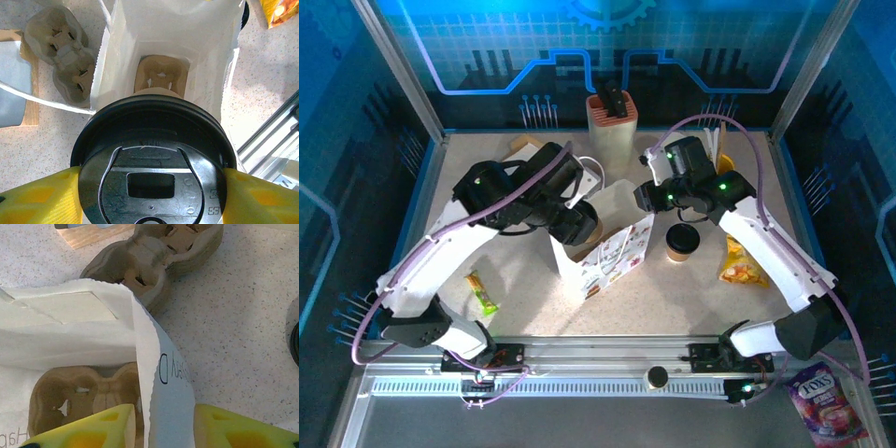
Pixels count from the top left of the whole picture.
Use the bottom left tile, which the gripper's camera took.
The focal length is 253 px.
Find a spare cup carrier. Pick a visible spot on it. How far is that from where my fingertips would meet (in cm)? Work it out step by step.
Where the fingertips would meet: pixel (163, 416), depth: about 9.3 cm
Spare cup carrier: pixel (159, 249), depth: about 31.7 cm
Ahead = object depth - fingertip depth = 31.7 - 9.3 = 22.4 cm
Right of the fingertips: about -0.2 cm
Down from the fingertips: about -12.7 cm
Straight-line distance = sqrt(ahead^2 + right^2 + down^2) = sqrt(22.4^2 + (-0.2)^2 + (-12.7)^2) = 25.8 cm
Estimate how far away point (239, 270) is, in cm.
37.7
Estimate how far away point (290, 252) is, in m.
0.371
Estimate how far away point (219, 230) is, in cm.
31.4
